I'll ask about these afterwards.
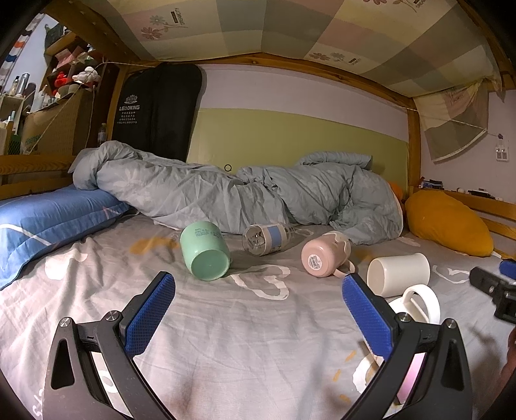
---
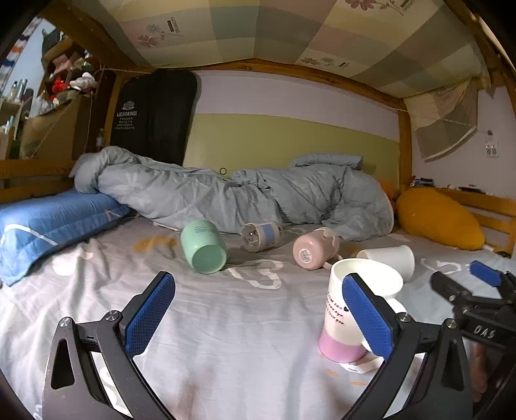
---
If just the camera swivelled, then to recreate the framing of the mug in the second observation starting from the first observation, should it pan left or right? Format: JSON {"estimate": "right"}
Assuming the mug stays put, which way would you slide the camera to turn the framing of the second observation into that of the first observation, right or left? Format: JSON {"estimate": "left"}
